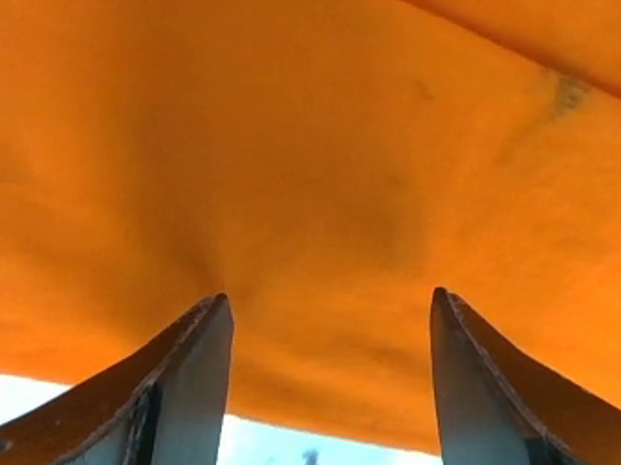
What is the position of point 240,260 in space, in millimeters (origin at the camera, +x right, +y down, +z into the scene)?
(-15, 6, 157)

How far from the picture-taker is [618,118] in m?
0.149

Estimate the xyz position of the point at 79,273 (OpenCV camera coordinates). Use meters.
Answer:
(-0.048, 0.009, 0.151)

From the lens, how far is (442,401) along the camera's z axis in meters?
0.137

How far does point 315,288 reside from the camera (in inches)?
6.37

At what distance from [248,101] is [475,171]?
5.1cm

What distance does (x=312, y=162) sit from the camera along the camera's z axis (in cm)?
14.7

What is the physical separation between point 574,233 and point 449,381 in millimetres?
58

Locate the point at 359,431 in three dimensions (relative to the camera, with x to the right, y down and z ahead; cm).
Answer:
(1.3, 5.2, 18.9)

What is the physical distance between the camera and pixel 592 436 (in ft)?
0.255

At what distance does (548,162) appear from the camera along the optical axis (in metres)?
0.153

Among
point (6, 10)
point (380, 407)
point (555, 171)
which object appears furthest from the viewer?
point (380, 407)

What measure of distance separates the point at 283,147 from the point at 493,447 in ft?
0.247

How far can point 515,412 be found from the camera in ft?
0.281

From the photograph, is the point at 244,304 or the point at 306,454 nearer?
the point at 244,304

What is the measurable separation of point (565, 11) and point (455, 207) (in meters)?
0.046

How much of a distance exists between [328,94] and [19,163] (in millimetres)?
61

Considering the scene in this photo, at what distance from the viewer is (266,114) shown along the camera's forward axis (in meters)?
0.141

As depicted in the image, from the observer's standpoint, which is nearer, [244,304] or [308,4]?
[308,4]

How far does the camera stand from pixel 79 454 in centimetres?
7.1

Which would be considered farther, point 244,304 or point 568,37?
point 244,304

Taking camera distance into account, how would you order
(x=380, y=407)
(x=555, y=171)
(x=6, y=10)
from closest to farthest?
(x=6, y=10), (x=555, y=171), (x=380, y=407)

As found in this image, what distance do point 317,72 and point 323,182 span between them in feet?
0.078
